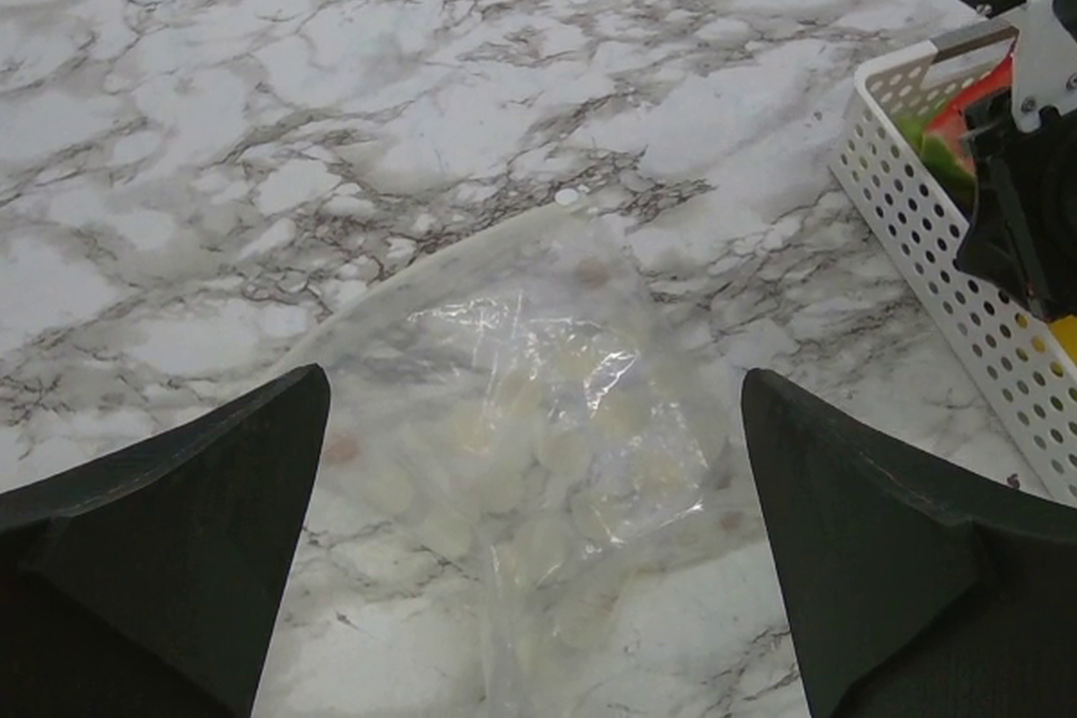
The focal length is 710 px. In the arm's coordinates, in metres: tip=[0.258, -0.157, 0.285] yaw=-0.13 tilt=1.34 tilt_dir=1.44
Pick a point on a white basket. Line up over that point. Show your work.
White basket: at (1065, 429)
Spot straight below the gripper: (546, 547)
Error right in the picture ≈ 0.280 m
Error up in the picture ≈ 0.055 m
Picture right, in the arm's axes = (cos(yaw), sin(yaw)) = (cos(-0.13), sin(-0.13)) = (0.992, -0.130)
Picture up, in the arm's axes = (-sin(yaw), cos(yaw)) = (0.130, 0.992)
Move = error right · picture right + error up · picture up = 0.280 · (0.992, -0.130) + 0.055 · (0.130, 0.992) = (0.285, 0.018) m
New position = tip + move = (0.258, -0.157) + (0.285, 0.018) = (0.543, -0.139) m
Distance to move = √(0.285² + 0.018²) = 0.286 m
Lined up before the move (within 0.02 m)? 0.286 ≥ 0.02, so no
